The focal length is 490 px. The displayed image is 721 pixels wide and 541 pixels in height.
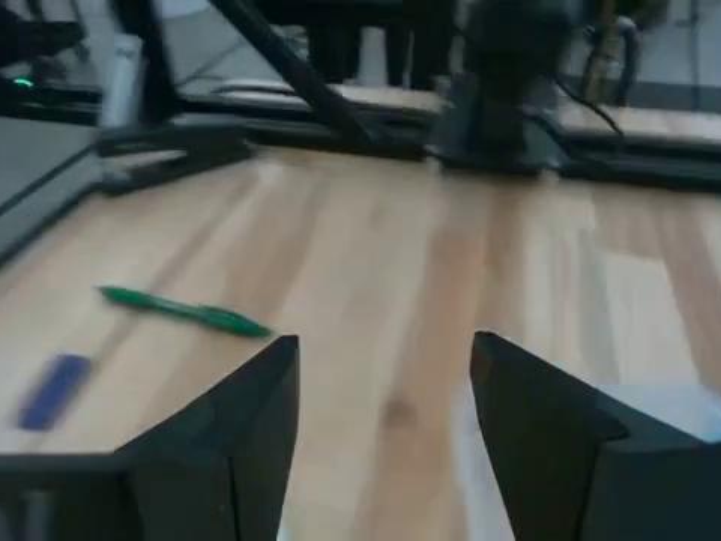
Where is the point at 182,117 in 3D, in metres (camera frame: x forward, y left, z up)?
(0.546, 0.206, 0.176)

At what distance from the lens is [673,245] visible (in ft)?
1.303

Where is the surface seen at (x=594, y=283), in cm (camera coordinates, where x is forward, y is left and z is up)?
(36.5, -17.2, -0.9)

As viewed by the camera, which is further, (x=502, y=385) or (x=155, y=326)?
(x=155, y=326)

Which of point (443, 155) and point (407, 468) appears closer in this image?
point (407, 468)

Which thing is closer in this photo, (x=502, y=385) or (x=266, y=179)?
(x=502, y=385)

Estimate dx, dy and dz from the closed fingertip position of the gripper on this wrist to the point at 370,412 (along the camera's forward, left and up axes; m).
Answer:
(0.173, 0.000, -0.064)

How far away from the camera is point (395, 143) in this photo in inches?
19.58

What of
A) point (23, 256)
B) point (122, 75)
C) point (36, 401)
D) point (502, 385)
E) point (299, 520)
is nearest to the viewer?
point (502, 385)

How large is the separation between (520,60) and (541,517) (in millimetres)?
419

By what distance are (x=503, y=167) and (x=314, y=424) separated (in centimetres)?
31.1

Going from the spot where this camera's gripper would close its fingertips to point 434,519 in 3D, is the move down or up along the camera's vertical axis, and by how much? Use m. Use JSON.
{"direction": "down", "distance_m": 0.102}

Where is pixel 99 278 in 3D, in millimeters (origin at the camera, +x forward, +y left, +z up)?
(378, 211, -7)

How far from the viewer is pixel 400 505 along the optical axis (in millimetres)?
242

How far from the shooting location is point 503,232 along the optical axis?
0.416m

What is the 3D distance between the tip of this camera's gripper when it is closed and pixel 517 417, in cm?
3.5

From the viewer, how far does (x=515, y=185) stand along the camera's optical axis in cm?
47.2

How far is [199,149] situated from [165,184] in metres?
0.051

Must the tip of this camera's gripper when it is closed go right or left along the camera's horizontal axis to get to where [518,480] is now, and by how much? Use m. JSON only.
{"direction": "right", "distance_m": 0.022}

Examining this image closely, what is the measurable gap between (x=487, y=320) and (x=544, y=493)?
10.61 inches

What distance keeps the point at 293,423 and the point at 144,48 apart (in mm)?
528

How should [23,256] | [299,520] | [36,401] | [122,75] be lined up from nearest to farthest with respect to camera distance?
[299,520] < [36,401] < [23,256] < [122,75]

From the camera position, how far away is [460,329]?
0.332m

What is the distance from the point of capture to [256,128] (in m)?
0.533

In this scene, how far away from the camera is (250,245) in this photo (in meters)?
0.408

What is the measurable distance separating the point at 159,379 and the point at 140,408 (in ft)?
0.073

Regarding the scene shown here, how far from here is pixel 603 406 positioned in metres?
0.071
